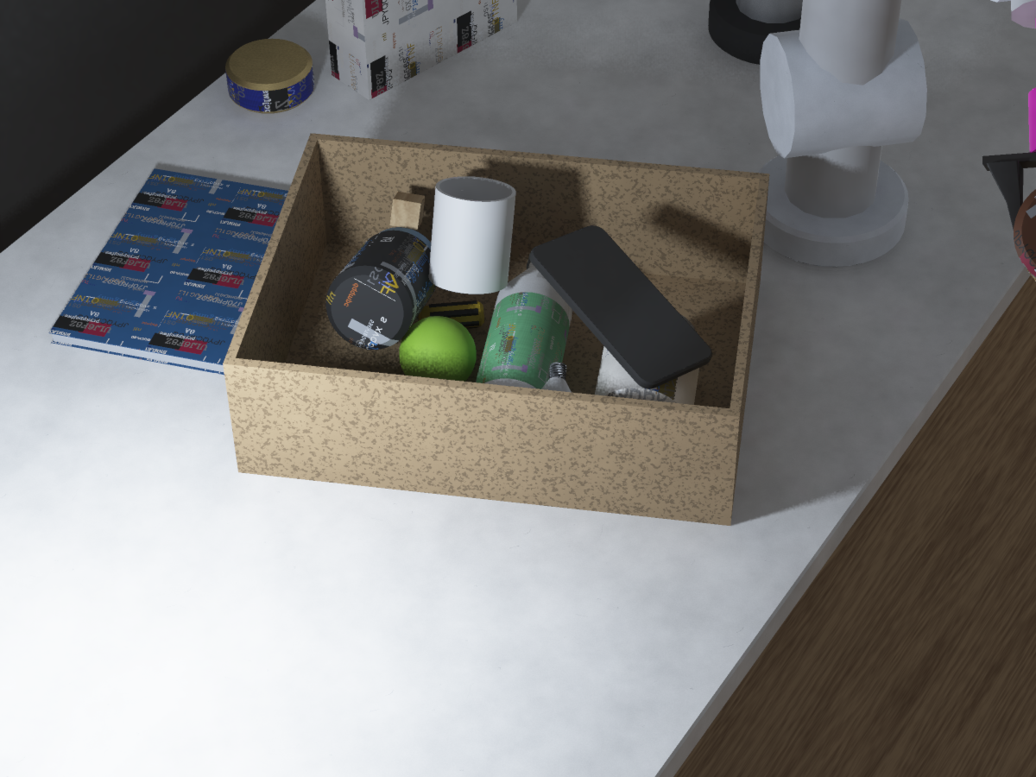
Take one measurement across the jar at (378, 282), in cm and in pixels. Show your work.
Real span ≈ 7.1 cm
Opposite edges: (350, 260), (417, 314)
Span in the image = √((417 - 350)² + (314 - 260)²) = 86 px
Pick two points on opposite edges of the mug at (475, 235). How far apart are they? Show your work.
Real span ≈ 6.5 cm
Opposite edges: (432, 232), (511, 238)
Span in the image = √((511 - 432)² + (238 - 232)²) = 79 px
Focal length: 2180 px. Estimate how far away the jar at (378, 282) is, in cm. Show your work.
Depth = focal length × real span / span in the image = 2180 × 7.1 / 86 = 180.0 cm
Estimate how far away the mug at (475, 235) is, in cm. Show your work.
Depth = focal length × real span / span in the image = 2180 × 6.5 / 79 = 179.4 cm
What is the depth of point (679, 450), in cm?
167.2
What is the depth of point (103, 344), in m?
1.871
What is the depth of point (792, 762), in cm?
264.6
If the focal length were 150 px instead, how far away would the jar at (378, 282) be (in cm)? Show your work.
Depth = focal length × real span / span in the image = 150 × 7.1 / 86 = 12.4 cm
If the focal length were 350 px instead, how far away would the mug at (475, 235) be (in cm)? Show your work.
Depth = focal length × real span / span in the image = 350 × 6.5 / 79 = 28.8 cm
